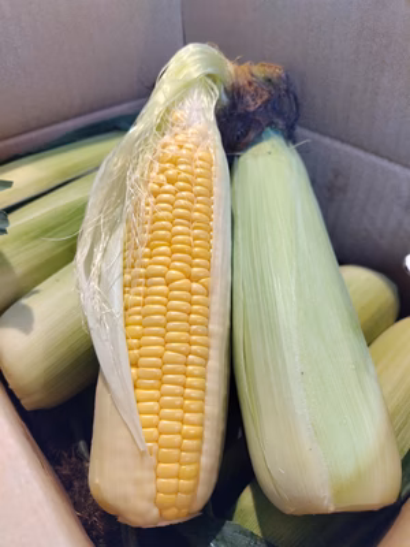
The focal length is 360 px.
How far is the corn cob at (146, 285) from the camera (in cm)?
19.8
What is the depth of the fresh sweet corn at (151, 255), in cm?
19.8
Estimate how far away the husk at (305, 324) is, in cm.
20.6
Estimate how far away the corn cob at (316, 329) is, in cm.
20.6
